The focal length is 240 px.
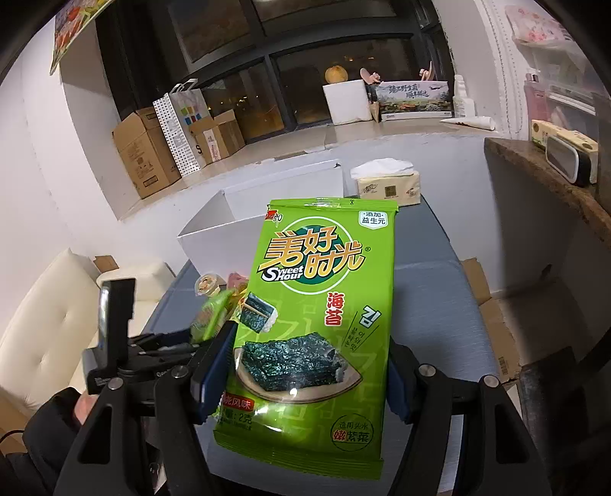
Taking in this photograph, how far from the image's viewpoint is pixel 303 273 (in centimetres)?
11.0

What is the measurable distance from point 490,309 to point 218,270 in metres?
0.812

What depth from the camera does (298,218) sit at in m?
0.126

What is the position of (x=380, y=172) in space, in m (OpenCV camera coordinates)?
(0.158, -0.183, 0.424)

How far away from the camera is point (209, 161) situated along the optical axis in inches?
36.37

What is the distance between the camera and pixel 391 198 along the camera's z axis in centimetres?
45.3

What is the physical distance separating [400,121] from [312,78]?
498mm

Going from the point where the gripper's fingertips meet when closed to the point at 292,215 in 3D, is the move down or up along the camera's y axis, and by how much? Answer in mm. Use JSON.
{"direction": "up", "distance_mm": 63}

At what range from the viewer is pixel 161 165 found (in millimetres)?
807

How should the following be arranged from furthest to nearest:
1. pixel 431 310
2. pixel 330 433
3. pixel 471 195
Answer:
pixel 471 195
pixel 431 310
pixel 330 433

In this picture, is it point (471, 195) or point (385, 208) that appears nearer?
point (385, 208)

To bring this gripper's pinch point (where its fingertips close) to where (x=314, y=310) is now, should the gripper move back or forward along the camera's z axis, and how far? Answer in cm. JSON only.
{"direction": "back", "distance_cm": 2.9}

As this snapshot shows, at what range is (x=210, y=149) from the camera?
0.886 meters

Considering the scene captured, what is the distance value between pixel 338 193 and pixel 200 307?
0.362 metres

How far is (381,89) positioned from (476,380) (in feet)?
2.924

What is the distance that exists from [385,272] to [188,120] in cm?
110.6

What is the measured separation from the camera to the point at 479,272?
660 millimetres

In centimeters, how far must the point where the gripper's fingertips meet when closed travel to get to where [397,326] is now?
18.2

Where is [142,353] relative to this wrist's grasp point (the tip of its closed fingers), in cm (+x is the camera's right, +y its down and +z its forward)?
(-16.8, 5.8, 6.4)

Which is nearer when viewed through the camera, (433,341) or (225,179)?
(433,341)

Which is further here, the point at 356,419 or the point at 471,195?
the point at 471,195

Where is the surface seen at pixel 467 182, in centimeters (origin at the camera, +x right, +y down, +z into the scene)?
(48.9, -23.9, 53.1)

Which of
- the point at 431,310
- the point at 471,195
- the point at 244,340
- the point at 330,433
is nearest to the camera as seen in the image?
the point at 330,433

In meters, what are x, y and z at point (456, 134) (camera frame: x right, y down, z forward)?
(0.421, -0.349, 0.460)

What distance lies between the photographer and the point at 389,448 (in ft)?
0.522

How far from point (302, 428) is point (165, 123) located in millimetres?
1107

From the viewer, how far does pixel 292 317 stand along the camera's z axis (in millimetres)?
101
